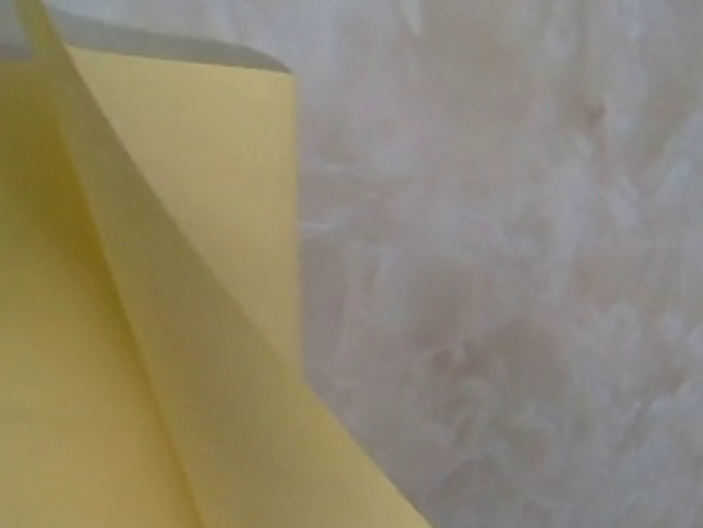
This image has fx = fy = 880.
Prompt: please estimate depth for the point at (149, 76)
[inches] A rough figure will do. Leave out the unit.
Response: 6

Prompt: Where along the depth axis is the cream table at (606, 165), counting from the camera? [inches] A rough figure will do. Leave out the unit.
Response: 11

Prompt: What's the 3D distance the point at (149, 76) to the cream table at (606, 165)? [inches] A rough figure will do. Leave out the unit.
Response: 6

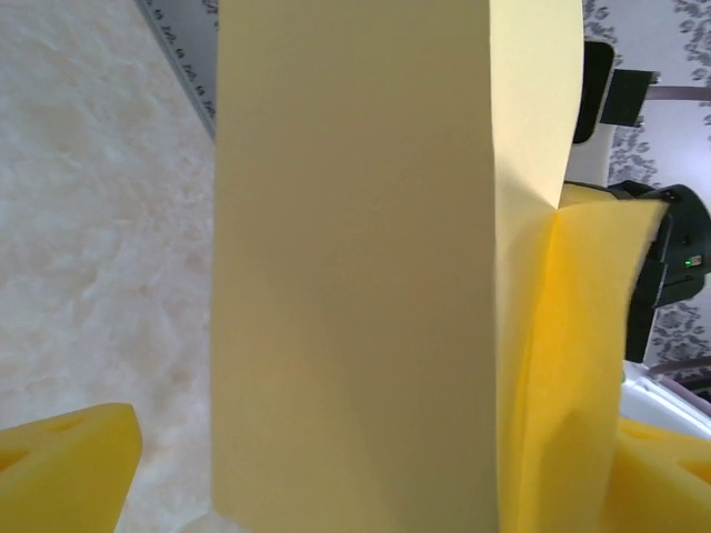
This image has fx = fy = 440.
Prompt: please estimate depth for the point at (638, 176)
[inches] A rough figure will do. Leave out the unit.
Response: 23

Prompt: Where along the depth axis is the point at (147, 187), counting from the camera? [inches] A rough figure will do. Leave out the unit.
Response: 17

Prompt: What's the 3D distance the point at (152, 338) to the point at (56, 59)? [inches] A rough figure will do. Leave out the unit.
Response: 11

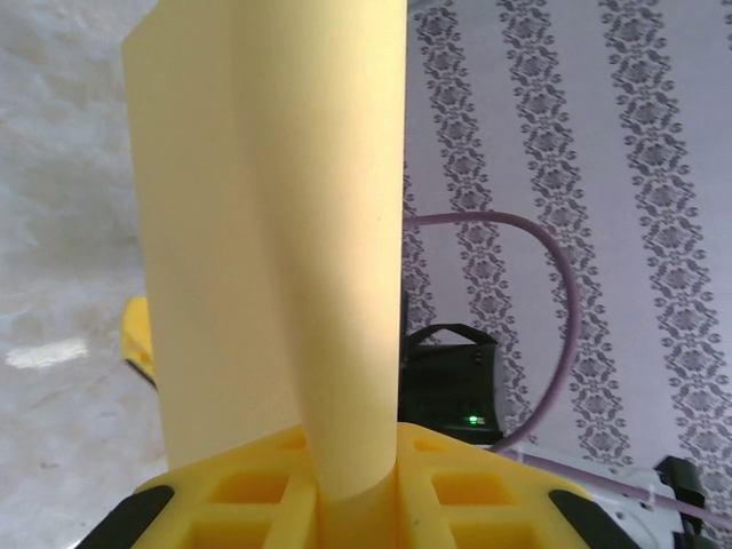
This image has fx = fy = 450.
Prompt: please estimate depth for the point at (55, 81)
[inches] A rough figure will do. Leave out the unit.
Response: 14

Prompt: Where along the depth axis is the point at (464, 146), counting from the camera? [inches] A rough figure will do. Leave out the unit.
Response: 29

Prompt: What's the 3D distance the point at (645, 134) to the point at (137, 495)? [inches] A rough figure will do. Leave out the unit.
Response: 30

